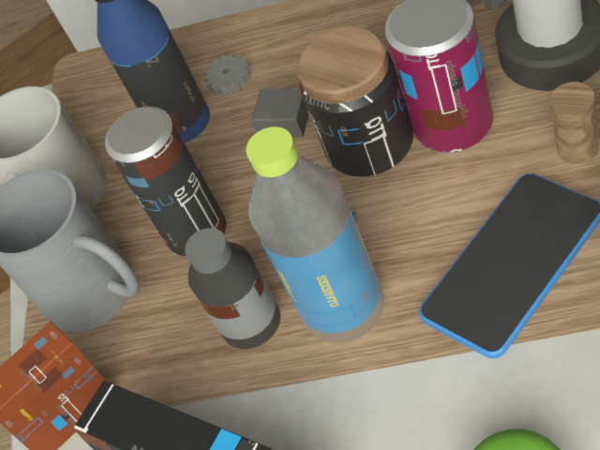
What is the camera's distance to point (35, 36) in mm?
2097

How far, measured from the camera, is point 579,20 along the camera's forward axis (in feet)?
2.907

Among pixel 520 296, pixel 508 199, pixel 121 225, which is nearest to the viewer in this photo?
pixel 520 296

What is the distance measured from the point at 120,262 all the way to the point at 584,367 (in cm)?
34.1

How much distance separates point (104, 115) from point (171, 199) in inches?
8.85

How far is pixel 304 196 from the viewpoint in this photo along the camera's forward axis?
708mm

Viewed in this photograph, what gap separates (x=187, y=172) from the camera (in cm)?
84.2

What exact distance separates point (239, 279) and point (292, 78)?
0.275m

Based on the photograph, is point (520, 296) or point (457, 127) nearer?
point (520, 296)

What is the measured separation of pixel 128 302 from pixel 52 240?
11.2cm

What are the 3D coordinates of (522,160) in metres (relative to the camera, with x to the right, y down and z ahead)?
(0.175, -0.051, 0.877)

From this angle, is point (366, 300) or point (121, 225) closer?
point (366, 300)

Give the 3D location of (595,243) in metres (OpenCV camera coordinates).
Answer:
(0.217, 0.013, 0.816)

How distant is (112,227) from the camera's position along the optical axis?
0.953 metres

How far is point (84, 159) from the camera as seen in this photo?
37.33 inches

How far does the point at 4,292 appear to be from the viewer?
7.124ft

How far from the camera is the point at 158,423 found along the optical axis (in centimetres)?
72.5
